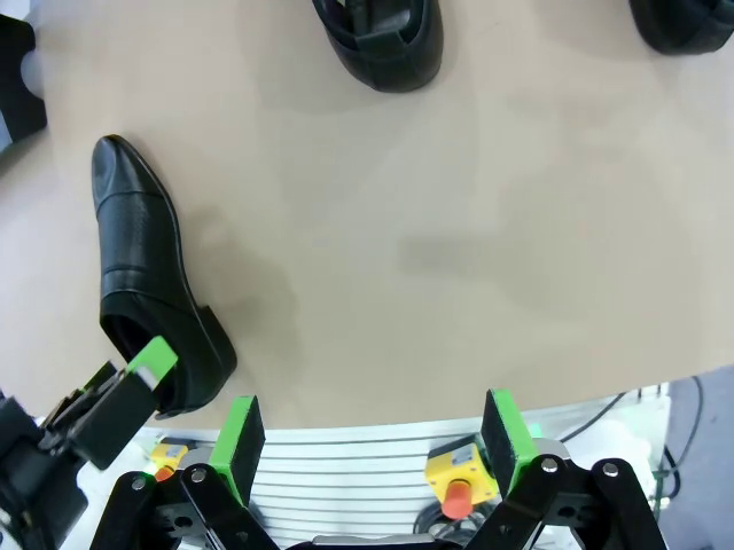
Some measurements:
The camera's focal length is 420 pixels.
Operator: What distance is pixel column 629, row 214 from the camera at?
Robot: ~280 mm
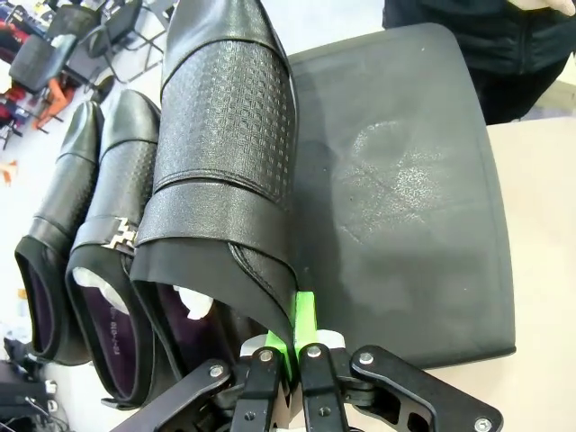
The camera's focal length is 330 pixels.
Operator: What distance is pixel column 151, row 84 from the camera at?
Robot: ~2043 mm
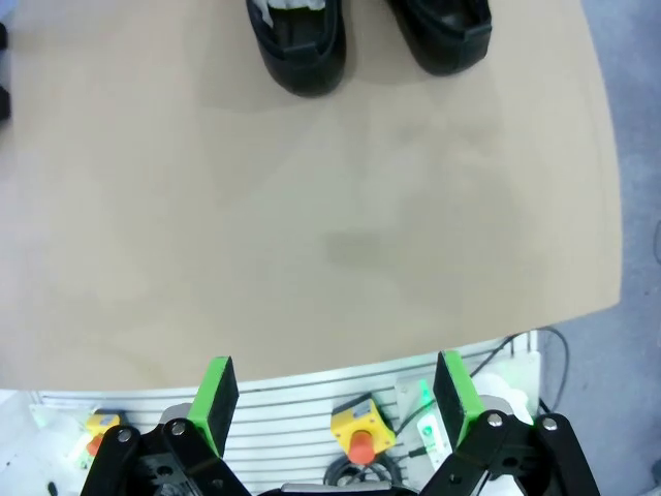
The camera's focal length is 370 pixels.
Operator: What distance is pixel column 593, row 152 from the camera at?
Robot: ~336 mm
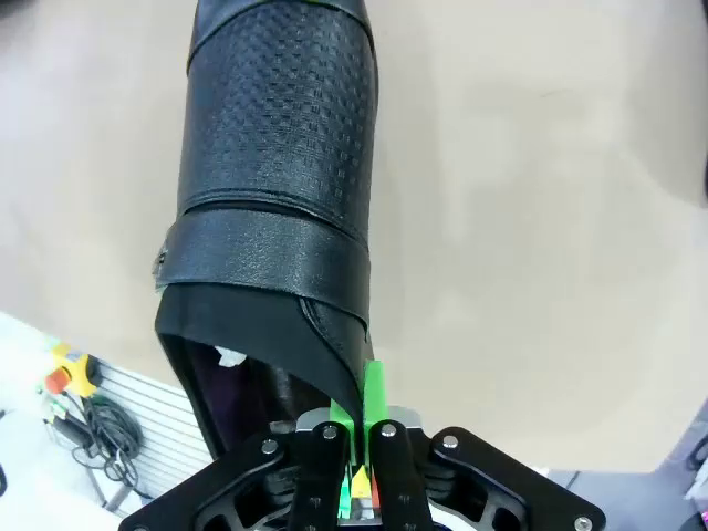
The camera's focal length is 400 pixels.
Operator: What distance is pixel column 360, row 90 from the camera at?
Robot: ~120 mm
